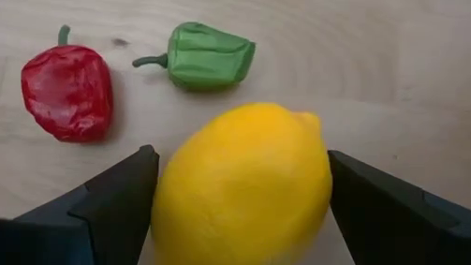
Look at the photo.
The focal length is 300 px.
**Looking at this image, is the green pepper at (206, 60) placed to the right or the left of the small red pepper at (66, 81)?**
right

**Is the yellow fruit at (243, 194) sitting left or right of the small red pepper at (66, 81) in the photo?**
right

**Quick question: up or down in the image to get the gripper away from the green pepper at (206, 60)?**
down

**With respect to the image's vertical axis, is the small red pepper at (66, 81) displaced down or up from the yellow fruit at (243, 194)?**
up

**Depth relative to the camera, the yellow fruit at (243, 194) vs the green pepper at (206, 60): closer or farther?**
closer

